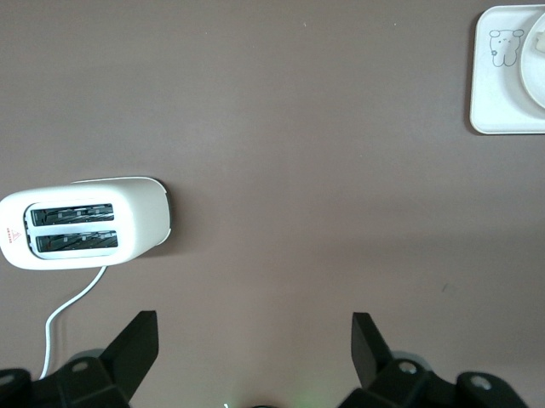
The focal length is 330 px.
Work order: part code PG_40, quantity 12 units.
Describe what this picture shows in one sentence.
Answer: A white two-slot toaster with a white cord lies on a plain grayish-brown surface, with a white tray holding a round white dish in the top right corner and black gripper parts along the bottom edge.
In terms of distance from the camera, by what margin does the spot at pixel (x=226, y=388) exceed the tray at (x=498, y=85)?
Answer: 3.8 inches
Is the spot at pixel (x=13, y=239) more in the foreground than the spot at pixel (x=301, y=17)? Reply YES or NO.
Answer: YES
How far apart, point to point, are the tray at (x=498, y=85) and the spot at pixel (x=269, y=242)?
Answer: 20.4 inches
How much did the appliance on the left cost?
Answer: Can't tell from the photo.
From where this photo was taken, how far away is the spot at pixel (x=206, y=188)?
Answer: 25.4 inches
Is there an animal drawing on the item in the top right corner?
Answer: Yes, there is a simple line drawing of an animal on it.
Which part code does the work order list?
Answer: The work order lists part code PG_40.
